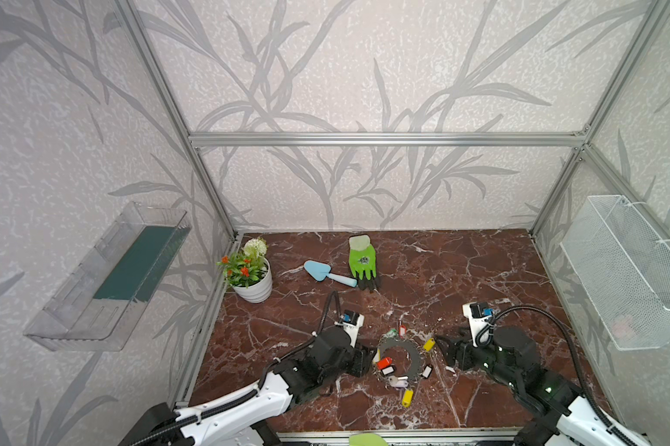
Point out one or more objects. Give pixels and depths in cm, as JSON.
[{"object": "green work glove", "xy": [362, 257], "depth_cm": 113.6}, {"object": "potted flower plant", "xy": [247, 271], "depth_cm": 91.8}]
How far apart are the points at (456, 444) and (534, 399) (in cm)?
31.6
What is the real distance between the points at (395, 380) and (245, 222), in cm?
81.5
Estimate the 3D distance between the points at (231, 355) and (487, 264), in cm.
89.2
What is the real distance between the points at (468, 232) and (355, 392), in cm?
73.1
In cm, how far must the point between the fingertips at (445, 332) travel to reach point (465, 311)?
10.6
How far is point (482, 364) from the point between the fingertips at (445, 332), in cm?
13.1
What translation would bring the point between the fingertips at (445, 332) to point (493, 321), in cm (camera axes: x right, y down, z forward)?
7.1, -5.1, -11.9
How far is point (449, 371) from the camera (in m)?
0.892
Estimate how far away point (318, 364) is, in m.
0.620
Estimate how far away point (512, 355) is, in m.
0.575
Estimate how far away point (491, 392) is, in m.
0.853
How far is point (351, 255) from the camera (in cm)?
113.7
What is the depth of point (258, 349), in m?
0.930
